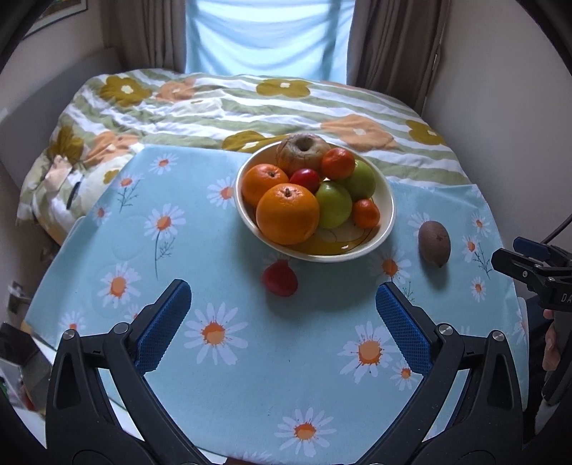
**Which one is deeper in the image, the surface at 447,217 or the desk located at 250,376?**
surface at 447,217

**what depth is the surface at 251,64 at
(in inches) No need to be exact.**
48

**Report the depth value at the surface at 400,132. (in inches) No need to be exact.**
31

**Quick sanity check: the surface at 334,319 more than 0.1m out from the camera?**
Yep.

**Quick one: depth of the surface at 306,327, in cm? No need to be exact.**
19

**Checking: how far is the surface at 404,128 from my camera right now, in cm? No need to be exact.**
82

